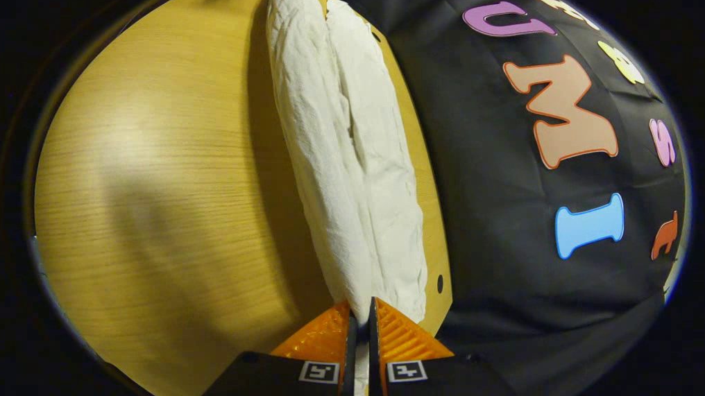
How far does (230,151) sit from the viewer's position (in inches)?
5.32

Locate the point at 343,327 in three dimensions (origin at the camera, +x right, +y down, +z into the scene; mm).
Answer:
(-5, 75, 97)

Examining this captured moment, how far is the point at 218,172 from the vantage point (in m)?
0.126

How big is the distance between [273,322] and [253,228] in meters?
0.077

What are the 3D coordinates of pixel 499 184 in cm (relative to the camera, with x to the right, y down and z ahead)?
(43.5, -4.9, 55.7)

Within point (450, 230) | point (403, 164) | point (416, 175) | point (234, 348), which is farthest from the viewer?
point (450, 230)

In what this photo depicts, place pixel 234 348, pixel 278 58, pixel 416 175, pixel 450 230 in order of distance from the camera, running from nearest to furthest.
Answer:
pixel 234 348
pixel 278 58
pixel 416 175
pixel 450 230

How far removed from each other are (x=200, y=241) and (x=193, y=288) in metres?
0.032

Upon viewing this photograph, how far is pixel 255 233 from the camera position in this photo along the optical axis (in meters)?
0.140

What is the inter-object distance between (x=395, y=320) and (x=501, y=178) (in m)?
0.633

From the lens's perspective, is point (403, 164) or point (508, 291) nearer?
point (403, 164)

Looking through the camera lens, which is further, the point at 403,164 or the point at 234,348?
the point at 403,164

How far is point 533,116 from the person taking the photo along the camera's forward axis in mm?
452

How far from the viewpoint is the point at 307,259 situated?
0.172 m

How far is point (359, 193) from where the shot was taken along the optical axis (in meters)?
0.228

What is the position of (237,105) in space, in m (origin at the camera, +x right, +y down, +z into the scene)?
(-0.089, -0.081, 0.143)

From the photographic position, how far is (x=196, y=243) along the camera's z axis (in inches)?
4.13

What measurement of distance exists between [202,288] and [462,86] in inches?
30.82

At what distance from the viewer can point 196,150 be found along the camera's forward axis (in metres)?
0.114

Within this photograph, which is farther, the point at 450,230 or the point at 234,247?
the point at 450,230

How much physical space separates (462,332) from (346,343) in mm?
767

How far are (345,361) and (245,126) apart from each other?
0.175 m

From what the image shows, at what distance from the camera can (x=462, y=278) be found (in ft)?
2.047
